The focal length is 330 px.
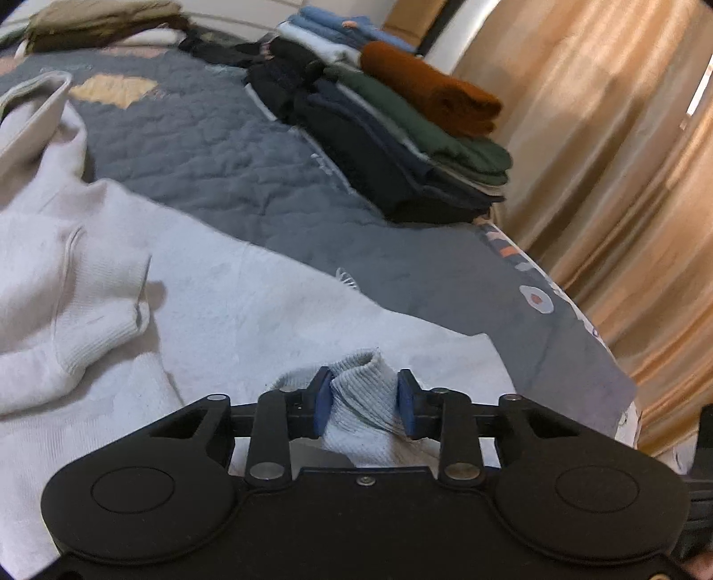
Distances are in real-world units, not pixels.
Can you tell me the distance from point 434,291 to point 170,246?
280mm

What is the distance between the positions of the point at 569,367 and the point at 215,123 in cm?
66.4

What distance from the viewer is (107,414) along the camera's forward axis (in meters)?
0.133

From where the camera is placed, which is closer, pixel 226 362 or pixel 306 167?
pixel 226 362

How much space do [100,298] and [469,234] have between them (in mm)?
545

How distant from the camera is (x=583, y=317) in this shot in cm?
55.0

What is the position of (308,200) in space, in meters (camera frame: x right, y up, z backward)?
(-0.072, 0.117, -0.406)

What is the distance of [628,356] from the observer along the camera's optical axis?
0.897 metres

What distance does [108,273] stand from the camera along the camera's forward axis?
0.160m

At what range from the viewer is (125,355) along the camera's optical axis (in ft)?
0.522

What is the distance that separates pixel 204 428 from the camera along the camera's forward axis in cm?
7.3

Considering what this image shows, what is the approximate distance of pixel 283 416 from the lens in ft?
0.268

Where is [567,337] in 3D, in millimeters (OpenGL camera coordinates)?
(317, -70, -455)

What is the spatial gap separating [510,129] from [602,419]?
3.875 ft

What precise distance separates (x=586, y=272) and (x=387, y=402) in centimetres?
120.0

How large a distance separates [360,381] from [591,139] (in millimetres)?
1261

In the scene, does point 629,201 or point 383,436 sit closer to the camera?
point 383,436

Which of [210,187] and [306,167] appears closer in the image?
[210,187]

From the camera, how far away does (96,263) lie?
154mm

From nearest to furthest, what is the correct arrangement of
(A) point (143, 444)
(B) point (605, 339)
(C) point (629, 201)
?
1. (A) point (143, 444)
2. (C) point (629, 201)
3. (B) point (605, 339)

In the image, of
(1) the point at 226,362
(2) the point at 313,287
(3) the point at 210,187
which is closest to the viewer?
(1) the point at 226,362

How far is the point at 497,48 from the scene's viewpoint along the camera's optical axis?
3.634 feet

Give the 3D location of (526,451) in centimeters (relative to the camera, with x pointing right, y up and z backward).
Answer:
(3.7, -3.6, -6.3)
